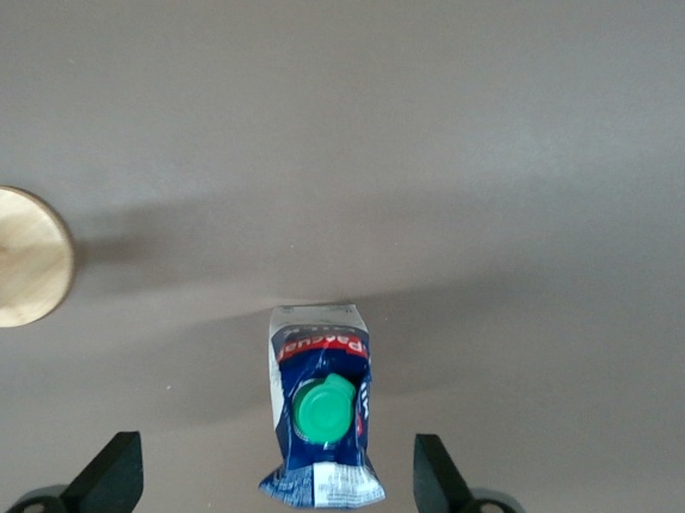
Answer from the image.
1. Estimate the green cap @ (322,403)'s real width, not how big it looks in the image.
About 3.0 centimetres.
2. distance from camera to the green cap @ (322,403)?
I'd say 23.5 centimetres.
